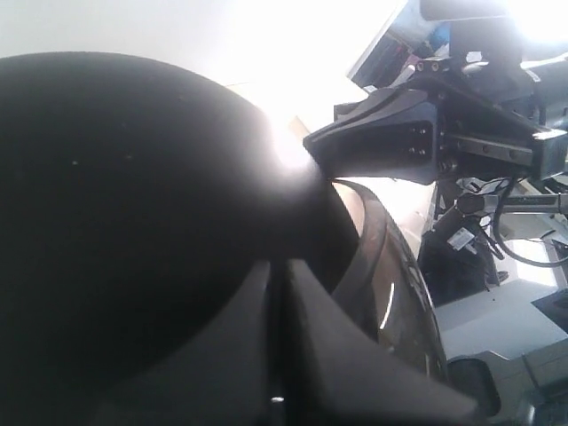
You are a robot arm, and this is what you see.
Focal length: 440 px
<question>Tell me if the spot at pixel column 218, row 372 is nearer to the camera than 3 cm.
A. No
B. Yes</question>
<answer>A</answer>
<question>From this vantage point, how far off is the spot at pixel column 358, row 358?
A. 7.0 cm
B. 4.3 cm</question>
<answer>A</answer>
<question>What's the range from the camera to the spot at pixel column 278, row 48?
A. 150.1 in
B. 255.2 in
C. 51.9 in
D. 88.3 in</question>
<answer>C</answer>
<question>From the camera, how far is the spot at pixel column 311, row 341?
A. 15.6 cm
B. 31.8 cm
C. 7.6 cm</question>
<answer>C</answer>
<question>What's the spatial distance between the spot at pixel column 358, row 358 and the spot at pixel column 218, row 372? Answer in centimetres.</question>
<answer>2.3 cm.</answer>
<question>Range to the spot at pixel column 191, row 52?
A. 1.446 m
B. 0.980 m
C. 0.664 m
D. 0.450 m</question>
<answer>B</answer>
